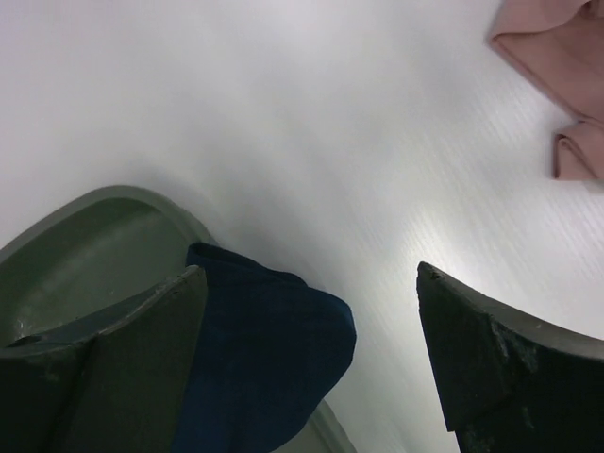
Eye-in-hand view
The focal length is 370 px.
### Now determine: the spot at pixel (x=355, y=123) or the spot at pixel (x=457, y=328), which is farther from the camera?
The spot at pixel (x=355, y=123)

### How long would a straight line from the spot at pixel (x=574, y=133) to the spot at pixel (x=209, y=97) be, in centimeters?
~26.4 centimetres

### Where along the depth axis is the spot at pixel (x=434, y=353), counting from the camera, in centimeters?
~12.4 centimetres

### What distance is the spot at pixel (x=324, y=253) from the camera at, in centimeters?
~29.0 centimetres

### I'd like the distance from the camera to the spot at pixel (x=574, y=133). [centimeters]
~24.6 centimetres

